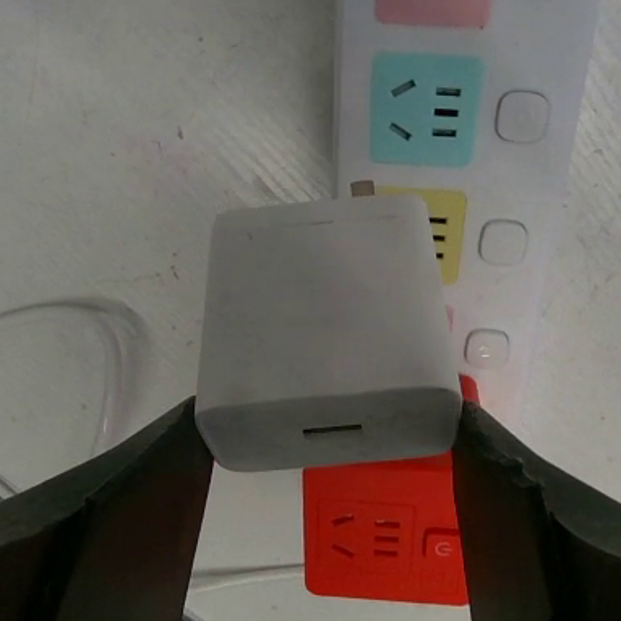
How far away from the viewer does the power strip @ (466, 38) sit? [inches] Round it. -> 7 inches.
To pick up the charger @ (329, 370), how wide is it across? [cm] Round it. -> 5 centimeters.
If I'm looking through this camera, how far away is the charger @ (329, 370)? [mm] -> 125 millimeters.
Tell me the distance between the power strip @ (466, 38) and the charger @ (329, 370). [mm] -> 122 millimeters.
